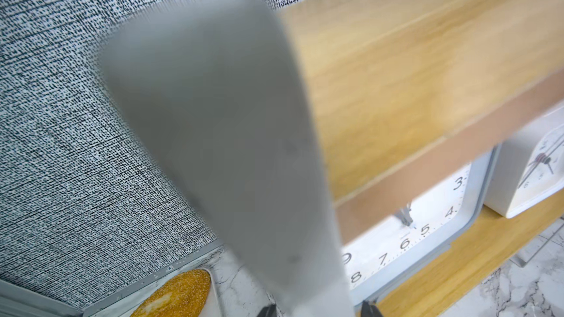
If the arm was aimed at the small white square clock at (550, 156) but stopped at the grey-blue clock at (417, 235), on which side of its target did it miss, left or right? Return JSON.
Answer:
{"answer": "left"}
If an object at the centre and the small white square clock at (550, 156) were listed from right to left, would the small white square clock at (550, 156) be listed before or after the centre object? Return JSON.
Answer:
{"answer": "before"}
